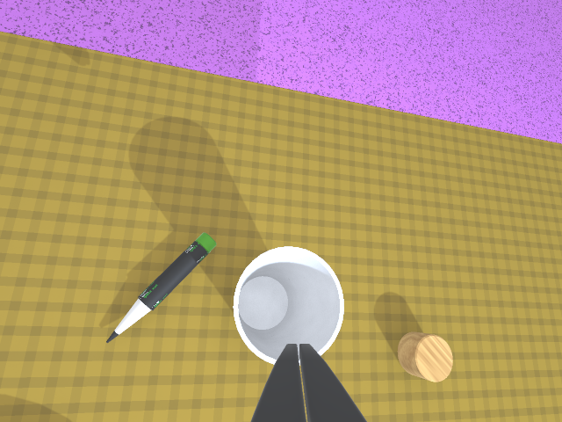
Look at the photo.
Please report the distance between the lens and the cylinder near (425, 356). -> The depth is 300 mm.
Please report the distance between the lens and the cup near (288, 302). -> The depth is 306 mm.
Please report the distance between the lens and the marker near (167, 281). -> The depth is 272 mm.
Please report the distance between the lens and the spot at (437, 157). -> The depth is 403 mm.
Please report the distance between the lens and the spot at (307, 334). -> The depth is 244 mm.
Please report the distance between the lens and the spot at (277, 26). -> The depth is 1371 mm.
